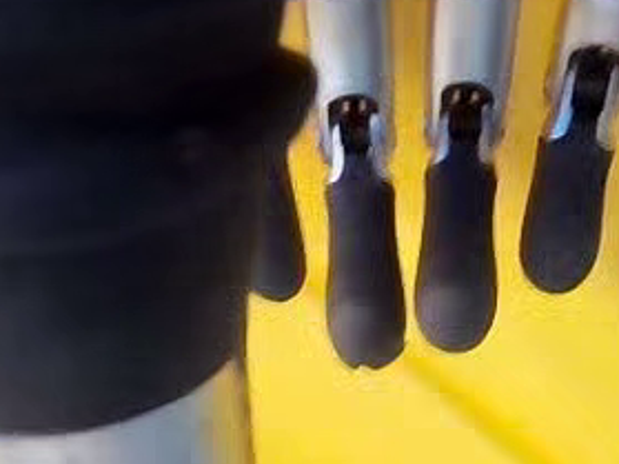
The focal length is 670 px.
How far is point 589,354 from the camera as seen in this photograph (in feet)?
0.534

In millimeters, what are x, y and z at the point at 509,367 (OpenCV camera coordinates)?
(54, 36, 174)

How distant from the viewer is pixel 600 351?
16.1 cm

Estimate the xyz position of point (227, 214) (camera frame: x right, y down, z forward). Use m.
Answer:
(-0.007, -0.001, 0.058)

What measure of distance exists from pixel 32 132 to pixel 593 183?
9.4 cm

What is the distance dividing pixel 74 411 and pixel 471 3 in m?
0.079

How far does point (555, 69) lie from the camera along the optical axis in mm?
111

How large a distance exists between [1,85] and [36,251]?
1.3 cm

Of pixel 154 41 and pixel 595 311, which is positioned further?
pixel 595 311

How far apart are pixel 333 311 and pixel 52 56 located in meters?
0.087

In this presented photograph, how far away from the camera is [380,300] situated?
0.414 ft

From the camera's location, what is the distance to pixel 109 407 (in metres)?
0.062

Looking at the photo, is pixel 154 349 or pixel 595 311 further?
pixel 595 311

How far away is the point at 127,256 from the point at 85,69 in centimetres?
1.5

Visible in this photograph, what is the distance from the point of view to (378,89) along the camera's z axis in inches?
4.75

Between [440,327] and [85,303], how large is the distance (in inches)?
3.24

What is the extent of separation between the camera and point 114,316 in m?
0.058

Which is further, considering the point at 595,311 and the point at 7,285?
the point at 595,311

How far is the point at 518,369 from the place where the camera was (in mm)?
172

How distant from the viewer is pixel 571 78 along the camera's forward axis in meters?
0.109

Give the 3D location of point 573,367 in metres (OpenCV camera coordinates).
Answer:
(0.068, 0.035, 0.165)
